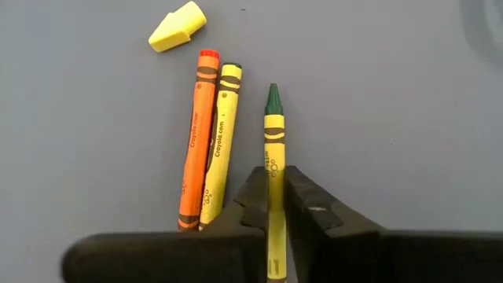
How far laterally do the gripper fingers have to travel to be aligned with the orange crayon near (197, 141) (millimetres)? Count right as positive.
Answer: -32
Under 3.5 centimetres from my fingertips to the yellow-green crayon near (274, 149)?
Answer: Yes.
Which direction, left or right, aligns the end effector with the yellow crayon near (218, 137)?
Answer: left
